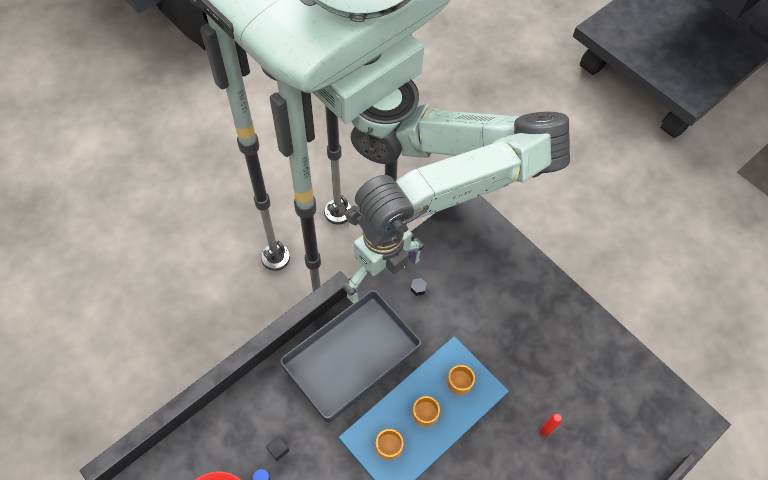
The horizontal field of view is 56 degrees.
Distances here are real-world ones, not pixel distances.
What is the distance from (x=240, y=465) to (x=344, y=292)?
0.356 metres

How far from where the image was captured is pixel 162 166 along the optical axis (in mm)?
2591

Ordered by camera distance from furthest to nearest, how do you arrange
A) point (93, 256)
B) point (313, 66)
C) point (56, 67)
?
point (56, 67) > point (93, 256) > point (313, 66)

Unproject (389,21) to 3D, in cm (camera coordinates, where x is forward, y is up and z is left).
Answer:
(125.2, 38.1, -1.0)

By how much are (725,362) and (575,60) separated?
129.4 cm

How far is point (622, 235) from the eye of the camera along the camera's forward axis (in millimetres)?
2496

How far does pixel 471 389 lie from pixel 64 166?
1918 millimetres

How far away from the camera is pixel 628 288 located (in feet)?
7.873

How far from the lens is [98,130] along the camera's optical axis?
266.0 cm

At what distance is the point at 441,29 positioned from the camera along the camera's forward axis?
293.7 cm

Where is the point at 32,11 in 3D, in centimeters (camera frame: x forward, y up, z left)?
(293.6, 93.3, 143.5)

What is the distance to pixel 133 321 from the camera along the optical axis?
230.6cm

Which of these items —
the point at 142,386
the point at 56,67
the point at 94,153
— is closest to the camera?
the point at 142,386

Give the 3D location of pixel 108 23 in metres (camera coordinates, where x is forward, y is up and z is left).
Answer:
(2.913, 0.877, 1.116)

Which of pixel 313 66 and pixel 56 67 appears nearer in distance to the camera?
pixel 313 66

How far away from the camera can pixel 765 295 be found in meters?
2.398

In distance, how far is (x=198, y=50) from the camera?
2855mm

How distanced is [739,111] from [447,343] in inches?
80.10

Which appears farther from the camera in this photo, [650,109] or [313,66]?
[650,109]

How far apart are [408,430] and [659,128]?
76.27 inches

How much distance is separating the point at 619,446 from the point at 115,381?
61.74 inches

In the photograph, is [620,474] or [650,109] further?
[650,109]

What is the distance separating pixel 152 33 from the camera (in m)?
2.893
